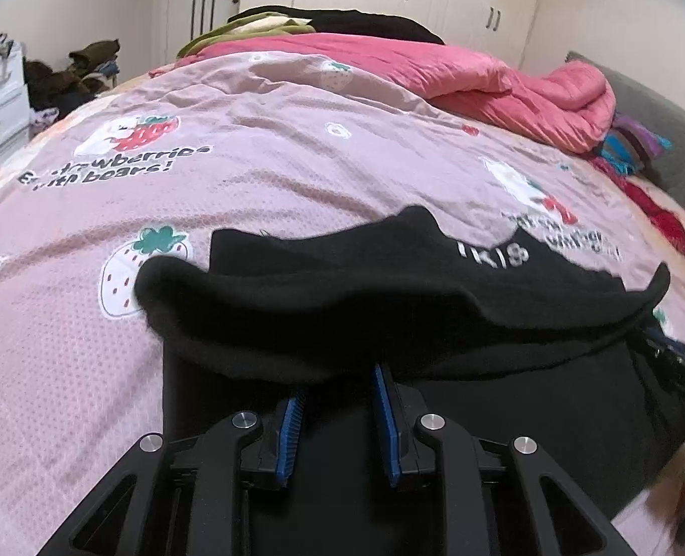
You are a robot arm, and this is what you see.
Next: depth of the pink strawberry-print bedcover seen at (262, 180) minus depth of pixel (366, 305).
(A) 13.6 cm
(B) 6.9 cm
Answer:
A
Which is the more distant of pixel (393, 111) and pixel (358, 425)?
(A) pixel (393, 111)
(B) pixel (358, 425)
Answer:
A
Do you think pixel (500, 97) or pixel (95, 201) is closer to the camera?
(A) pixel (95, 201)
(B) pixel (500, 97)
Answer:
A
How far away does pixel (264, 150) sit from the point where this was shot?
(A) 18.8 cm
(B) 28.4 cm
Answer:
B
